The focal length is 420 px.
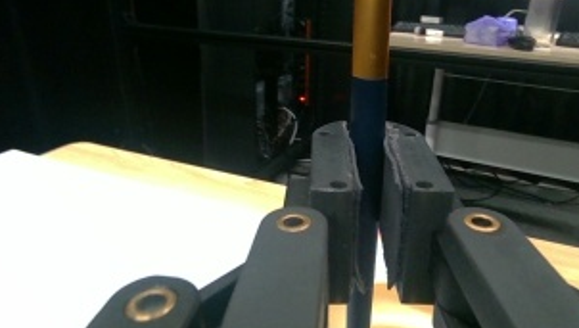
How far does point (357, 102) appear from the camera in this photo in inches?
3.18

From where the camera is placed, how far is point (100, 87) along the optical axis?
1.489 meters

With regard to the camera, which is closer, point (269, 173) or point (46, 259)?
point (46, 259)

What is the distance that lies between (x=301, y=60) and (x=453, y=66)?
1.166m

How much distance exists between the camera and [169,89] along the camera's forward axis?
61.08 inches

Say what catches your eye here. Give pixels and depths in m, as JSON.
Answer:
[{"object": "gold ferrule", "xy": [370, 14], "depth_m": 0.079}]

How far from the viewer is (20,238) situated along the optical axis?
429 mm

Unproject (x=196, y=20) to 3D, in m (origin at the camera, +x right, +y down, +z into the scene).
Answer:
(-0.312, -0.490, 1.438)

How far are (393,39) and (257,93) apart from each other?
725mm

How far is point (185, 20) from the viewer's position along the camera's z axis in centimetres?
145.5

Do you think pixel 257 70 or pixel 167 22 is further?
pixel 257 70

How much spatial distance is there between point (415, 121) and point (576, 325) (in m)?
1.753

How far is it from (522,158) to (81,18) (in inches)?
62.53

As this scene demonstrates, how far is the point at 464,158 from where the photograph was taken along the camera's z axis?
5.184 feet

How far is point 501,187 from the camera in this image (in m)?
1.911

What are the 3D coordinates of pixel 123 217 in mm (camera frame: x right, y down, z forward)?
(-171, 56, 455)

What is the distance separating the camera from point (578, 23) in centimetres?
134.5
